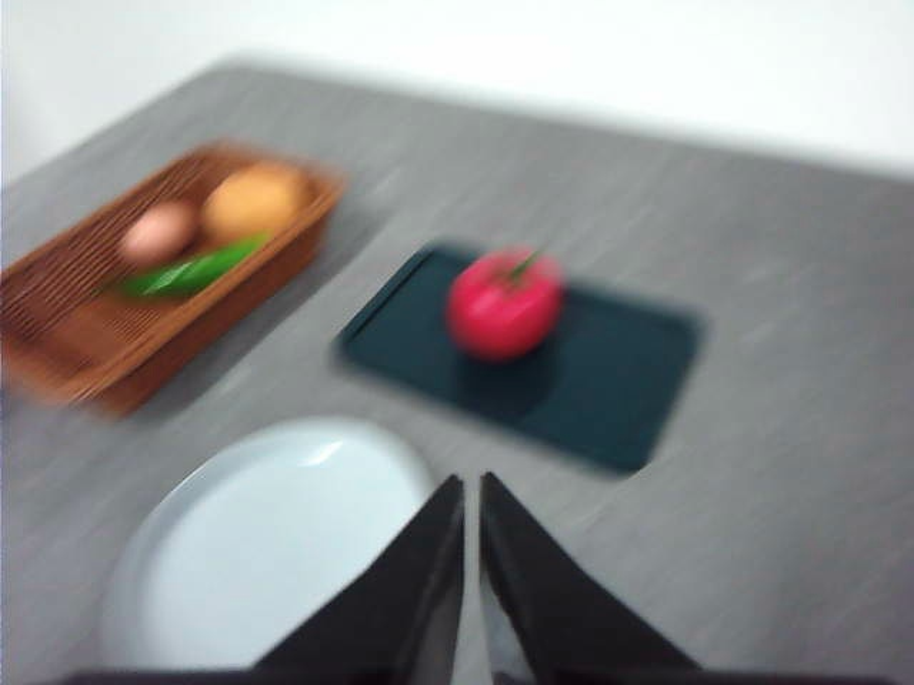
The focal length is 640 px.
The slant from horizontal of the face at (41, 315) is 74°.
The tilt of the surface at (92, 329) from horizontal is 0°.
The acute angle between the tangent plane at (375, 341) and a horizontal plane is 2°.
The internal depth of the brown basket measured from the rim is 61 mm.
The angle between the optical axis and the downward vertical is 44°.
